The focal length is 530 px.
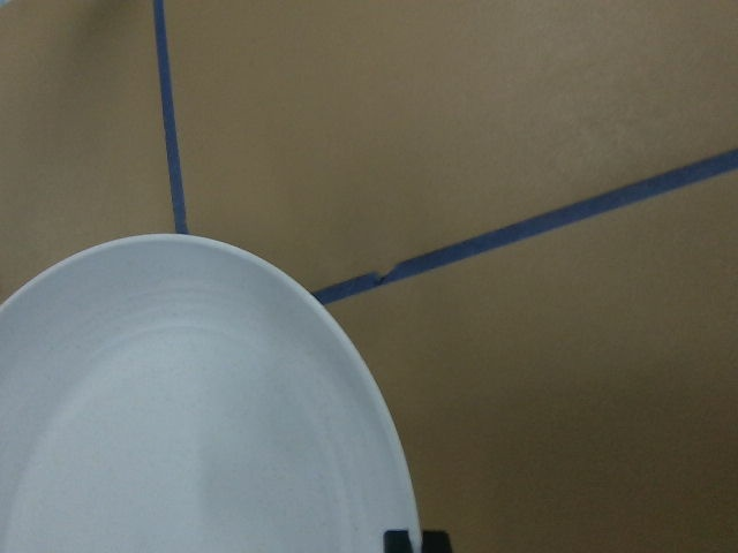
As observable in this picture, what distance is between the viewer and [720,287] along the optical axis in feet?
0.796

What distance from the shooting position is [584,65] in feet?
0.957

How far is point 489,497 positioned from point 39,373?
20.6 cm

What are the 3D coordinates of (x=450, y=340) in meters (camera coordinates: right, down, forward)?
(0.042, 0.035, 0.281)

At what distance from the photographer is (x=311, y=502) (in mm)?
194

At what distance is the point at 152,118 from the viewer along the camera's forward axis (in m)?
0.412

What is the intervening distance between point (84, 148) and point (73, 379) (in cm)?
28.3

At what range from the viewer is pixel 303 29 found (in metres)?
0.376

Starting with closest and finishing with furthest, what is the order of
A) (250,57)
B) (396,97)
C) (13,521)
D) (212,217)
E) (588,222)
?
(13,521) → (588,222) → (396,97) → (212,217) → (250,57)

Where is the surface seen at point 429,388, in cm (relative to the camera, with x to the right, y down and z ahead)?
(3.1, 6.0, 27.8)

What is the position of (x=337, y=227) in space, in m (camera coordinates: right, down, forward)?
(-0.020, -0.029, 0.324)

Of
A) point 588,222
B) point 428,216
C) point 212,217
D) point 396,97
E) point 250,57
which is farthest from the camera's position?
point 250,57

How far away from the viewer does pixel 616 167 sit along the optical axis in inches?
10.70

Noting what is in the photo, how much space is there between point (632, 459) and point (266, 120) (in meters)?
0.297

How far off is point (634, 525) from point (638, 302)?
100mm

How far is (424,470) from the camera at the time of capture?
26.7 centimetres

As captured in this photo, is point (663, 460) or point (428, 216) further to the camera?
point (428, 216)

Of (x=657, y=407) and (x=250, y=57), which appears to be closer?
(x=657, y=407)

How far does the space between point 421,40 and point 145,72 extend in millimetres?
233

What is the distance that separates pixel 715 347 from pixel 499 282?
0.100 m

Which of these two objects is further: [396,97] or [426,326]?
[396,97]

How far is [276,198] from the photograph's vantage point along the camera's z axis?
34.7 cm

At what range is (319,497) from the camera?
0.194 metres
